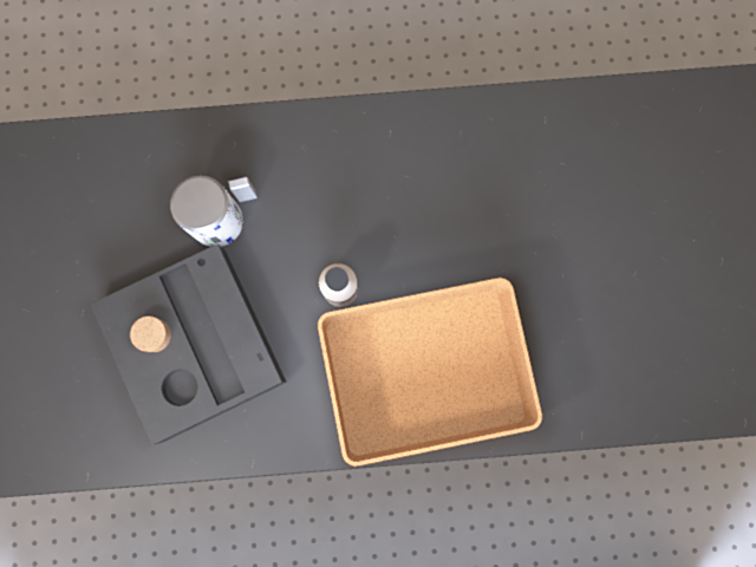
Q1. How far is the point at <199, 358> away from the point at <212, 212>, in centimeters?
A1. 20

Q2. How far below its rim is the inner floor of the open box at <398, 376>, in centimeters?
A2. 9

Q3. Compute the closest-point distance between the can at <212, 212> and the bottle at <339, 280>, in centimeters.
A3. 14

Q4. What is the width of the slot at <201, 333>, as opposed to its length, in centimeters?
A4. 4

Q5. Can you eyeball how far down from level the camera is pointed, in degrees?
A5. 82

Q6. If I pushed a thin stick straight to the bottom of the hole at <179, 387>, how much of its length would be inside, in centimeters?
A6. 2

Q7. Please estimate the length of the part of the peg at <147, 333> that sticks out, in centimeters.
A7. 3

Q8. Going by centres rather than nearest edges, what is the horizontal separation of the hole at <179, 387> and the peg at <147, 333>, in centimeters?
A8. 8

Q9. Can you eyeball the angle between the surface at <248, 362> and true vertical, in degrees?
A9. 90

